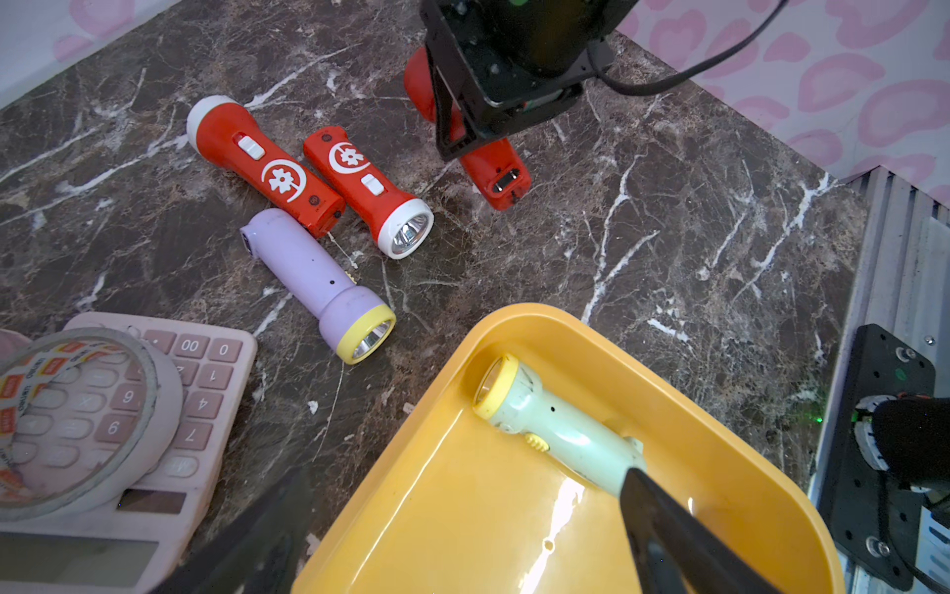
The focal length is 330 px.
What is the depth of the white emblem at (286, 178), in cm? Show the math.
Actual size ≈ 3.2 cm
Endpoints: (267, 163), (302, 191)
Size in the image = sqrt((302 - 267)^2 + (191 - 163)^2) = 45 px
Distance from the camera = focal length * actual size / size in the image = 330 * 3.2 / 45 = 23.5 cm
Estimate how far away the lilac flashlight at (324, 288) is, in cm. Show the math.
Actual size ≈ 12.1 cm
Endpoints: (256, 215), (378, 346)
Size in the image = sqrt((378 - 256)^2 + (346 - 215)^2) = 179 px
Distance from the camera = focal length * actual size / size in the image = 330 * 12.1 / 179 = 22.3 cm
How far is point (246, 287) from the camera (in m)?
0.252
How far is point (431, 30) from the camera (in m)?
0.167
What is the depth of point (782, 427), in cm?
28.1
